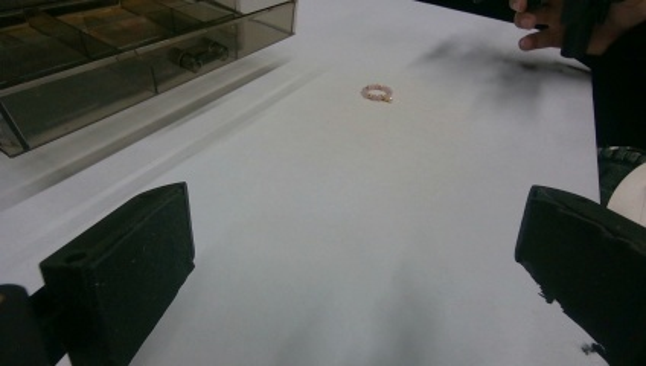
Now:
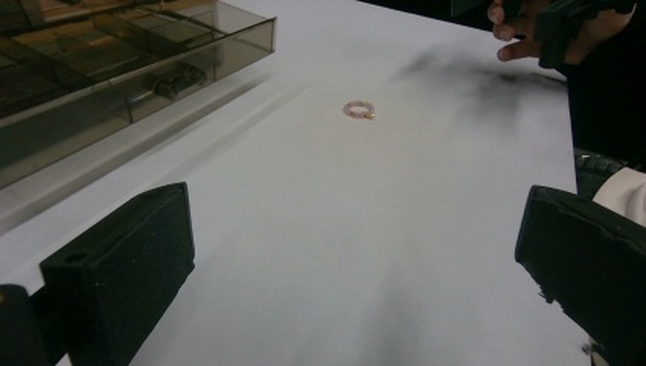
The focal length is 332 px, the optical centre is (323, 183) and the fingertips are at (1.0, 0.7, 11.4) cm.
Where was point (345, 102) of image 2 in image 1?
[363, 85]
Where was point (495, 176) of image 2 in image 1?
[515, 161]
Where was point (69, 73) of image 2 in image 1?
[99, 47]
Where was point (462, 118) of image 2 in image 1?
[482, 104]
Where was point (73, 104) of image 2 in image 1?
[100, 73]
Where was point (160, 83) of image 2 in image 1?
[185, 55]
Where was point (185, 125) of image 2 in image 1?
[206, 102]
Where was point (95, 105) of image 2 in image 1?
[121, 78]
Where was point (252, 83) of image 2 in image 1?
[272, 65]
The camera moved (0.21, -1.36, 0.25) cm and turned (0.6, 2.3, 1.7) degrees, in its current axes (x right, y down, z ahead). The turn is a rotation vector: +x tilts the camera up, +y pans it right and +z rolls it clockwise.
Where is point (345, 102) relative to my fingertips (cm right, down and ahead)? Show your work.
Same point in image 1: (363, 85)
Lens distortion: small
With the camera's turn undone = (363, 85) rotated by (-0.6, -2.3, -1.7) degrees = (347, 88)
Disparity in y = 88 - 102 = -14 px
Pixels from centre = 88 - 183 = -95 px
Depth = (focal length * move down - pixels from centre * move ahead) / disparity = (332 * (-1.36) - (-95) * 0.25) / (-14) = (-451.52 - (-23.75)) / (-14) = -427.77 / (-14) = 30.6 cm
Right of the camera = (x - centre x) * depth / focal length = (345 - 323) * 30.6 / 332 = 2.0 cm
Down from the camera = (y - centre y) * depth / focal length = (102 - 183) * 30.6 / 332 = -7.5 cm
From the fingertips = (right, down, depth) - fingertips = (2.0, -7.5, 30.6) - (1.0, 0.7, 11.4) = (1.0, -8.2, 19.2) cm
Between the fingers? no
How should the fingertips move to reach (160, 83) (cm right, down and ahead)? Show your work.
Same point in image 1: (185, 55)
Lens distortion: small
With the camera's turn undone = (185, 55) rotated by (-0.6, -2.3, -1.7) degrees = (166, 61)
Disparity in y = 61 - 83 = -22 px
Pixels from centre = 61 - 183 = -122 px
Depth = (focal length * move down - pixels from centre * move ahead) / disparity = (332 * (-1.36) - (-122) * 0.25) / (-22) = (-451.52 - (-30.5)) / (-22) = -421.02 / (-22) = 19.1 cm
Right of the camera = (x - centre x) * depth / focal length = (160 - 323) * 19.1 / 332 = -9.4 cm
Down from the camera = (y - centre y) * depth / focal length = (83 - 183) * 19.1 / 332 = -5.8 cm
From the fingertips = (right, down, depth) - fingertips = (-9.4, -5.8, 19.1) - (1.0, 0.7, 11.4) = (-10.4, -6.5, 7.7) cm
Between the fingers? no
